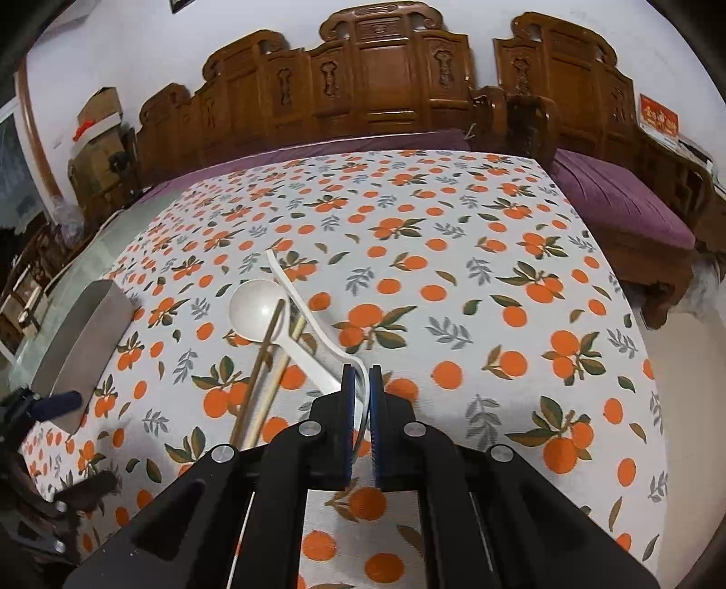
the slim white plastic fork located at (315, 327) depth from viewpoint = 21.5 cm
the spot at (178, 233) vs the spot at (353, 479) closest = the spot at (353, 479)
measured depth of the spot at (432, 385) = 17.5 cm
the spot at (525, 163) distance from lens = 41.1 cm
closer: the spot at (327, 311) or the spot at (287, 94) = the spot at (327, 311)
the spot at (521, 248) distance to camera = 25.2 cm
straight-line distance the slim white plastic fork located at (315, 327) to the spot at (525, 163) = 48.8 cm
